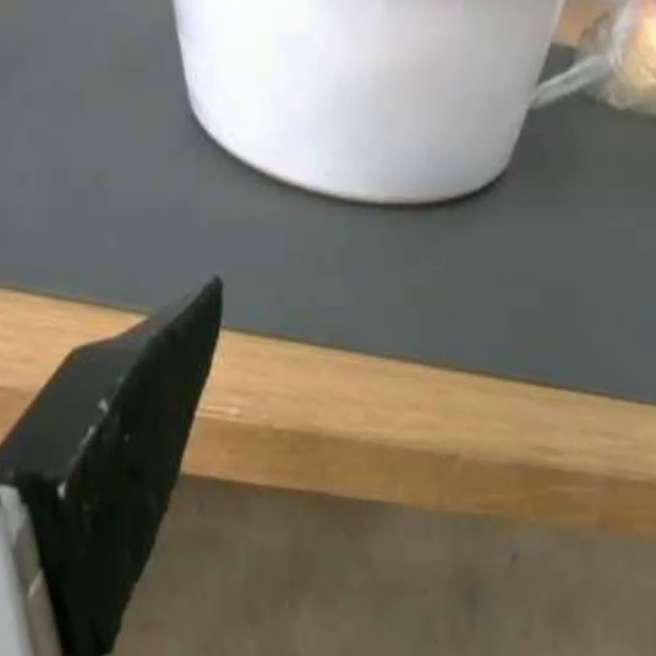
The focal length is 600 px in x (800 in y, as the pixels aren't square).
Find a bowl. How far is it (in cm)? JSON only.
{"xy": [366, 33], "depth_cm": 24.3}
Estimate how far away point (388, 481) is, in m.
0.208
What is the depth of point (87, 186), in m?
0.266
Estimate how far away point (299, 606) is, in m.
0.996
